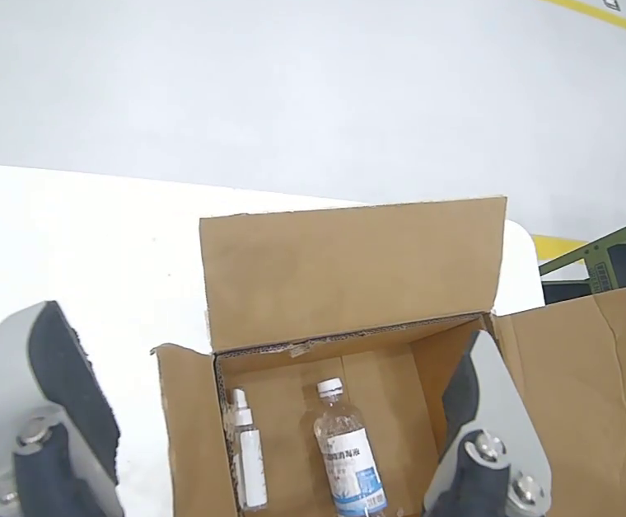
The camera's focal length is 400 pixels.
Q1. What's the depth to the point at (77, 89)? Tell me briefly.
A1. I'd estimate 1.26 m.

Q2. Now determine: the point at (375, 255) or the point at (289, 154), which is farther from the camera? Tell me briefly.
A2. It would be the point at (289, 154).

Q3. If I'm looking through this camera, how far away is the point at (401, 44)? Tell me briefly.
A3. It's 1.80 m away.

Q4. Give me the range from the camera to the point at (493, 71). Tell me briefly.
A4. Its depth is about 1.92 m.

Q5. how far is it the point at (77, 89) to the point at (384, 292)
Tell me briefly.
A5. I get 1.34 m.

